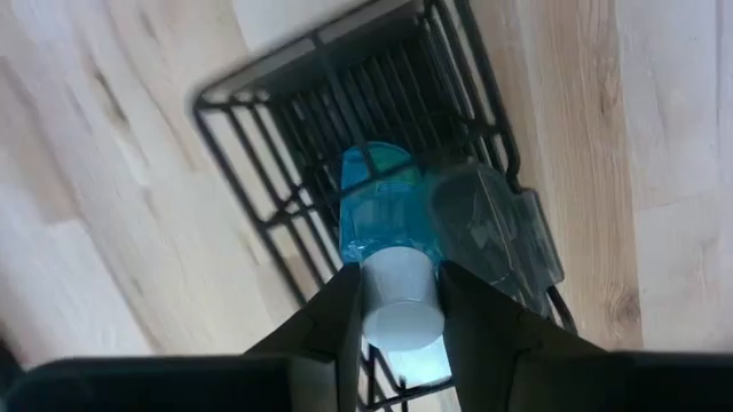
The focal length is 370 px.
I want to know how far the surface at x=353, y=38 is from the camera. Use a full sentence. The camera sees the surface at x=353, y=38 at a depth of 18.2 cm.
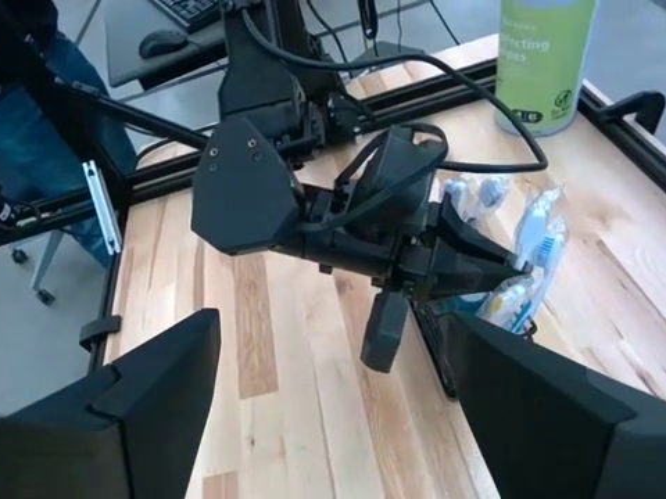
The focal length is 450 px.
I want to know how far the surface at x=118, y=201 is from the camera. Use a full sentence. The camera sees the surface at x=118, y=201 at a depth of 74.5 cm.
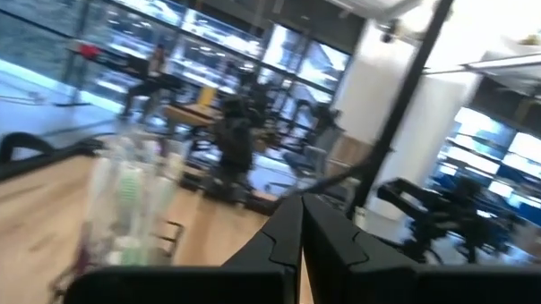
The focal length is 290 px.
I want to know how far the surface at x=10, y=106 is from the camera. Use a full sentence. The camera sees the surface at x=10, y=106 at a depth of 315.5 cm.
